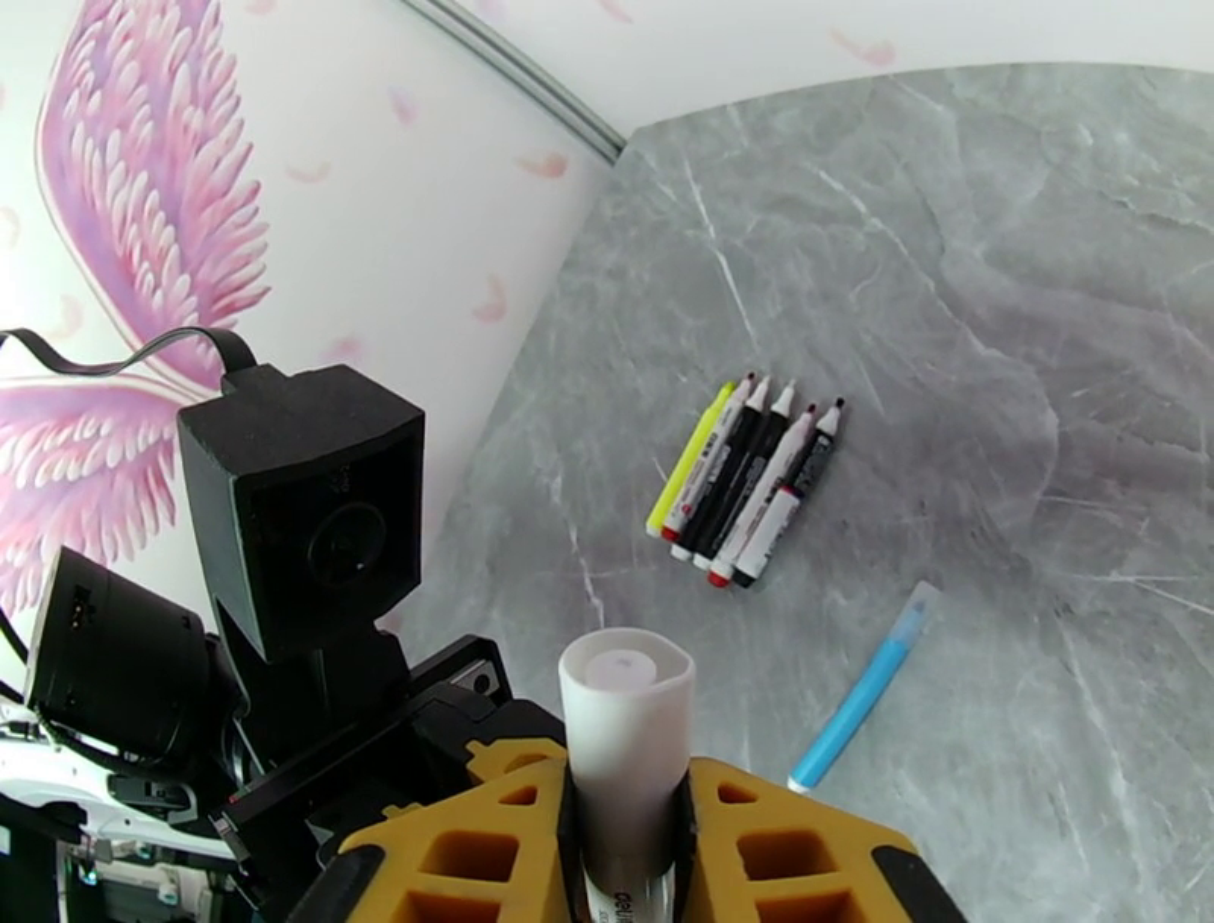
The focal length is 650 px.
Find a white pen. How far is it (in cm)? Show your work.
Location: (697, 478)
Edge pixels: (666, 539), (752, 373)
Size in the image = sqrt((752 - 666)**2 + (539 - 373)**2) = 187 px
True size ~ 13.0 cm
Distance = focal length * true size / size in the image = 650 * 13.0 / 187 = 45.2 cm
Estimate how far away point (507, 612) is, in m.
0.547
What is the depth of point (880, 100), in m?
0.463
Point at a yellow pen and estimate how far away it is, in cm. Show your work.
Location: (710, 415)
Edge pixels: (649, 534), (726, 383)
Size in the image = sqrt((726 - 649)**2 + (534 - 383)**2) = 169 px
True size ~ 12.1 cm
Distance = focal length * true size / size in the image = 650 * 12.1 / 169 = 46.5 cm
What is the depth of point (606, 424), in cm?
55.1
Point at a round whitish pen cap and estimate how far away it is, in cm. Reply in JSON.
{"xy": [625, 677], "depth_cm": 7.5}
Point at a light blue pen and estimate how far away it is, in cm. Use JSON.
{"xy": [844, 723], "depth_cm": 30.5}
